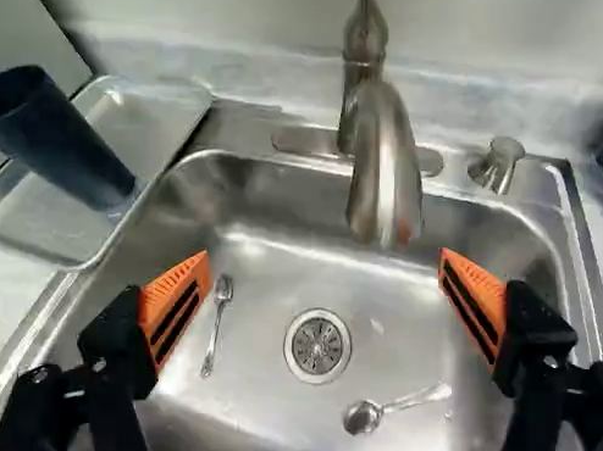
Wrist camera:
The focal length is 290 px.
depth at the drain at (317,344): 49cm
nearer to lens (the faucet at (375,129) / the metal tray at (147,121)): the faucet
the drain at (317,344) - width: 11cm
